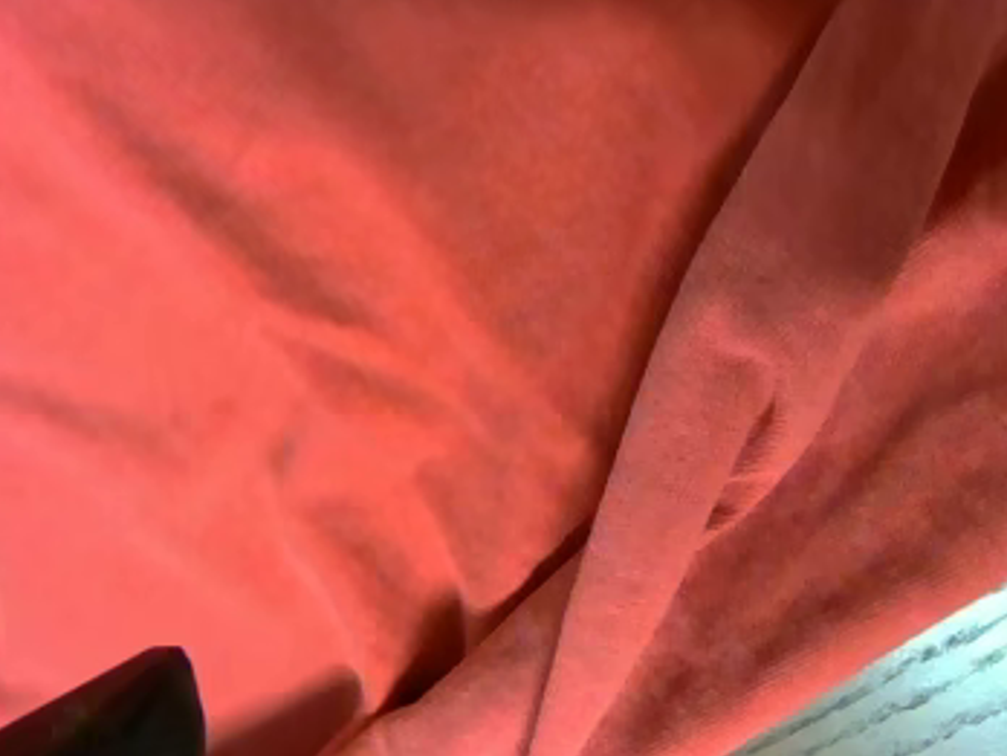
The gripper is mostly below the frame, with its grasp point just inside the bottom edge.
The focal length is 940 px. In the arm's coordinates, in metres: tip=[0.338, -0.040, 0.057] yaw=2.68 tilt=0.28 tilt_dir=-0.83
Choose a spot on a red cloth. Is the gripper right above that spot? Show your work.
Red cloth: pixel (484, 282)
Going straight down, the gripper lands at: (749, 466)
Error right in the picture ≈ -0.047 m
Error up in the picture ≈ 0.027 m
Picture right, in the arm's axes = (cos(yaw), sin(yaw)) = (cos(2.68), sin(2.68)) = (-0.895, 0.445)
Picture up, in the arm's axes = (-sin(yaw), cos(yaw)) = (-0.445, -0.895)
Move = error right × picture right + error up × picture up = -0.047 × (-0.895, 0.445) + 0.027 × (-0.445, -0.895) = (0.030, -0.045) m
Goal = tip + move = (0.338, -0.040) + (0.030, -0.045) = (0.368, -0.085) m
Length of the move = √(0.030² + (-0.045)²) = 0.054 m
Lined up (within 0.02 m)? 0.054 ≥ 0.02, so no
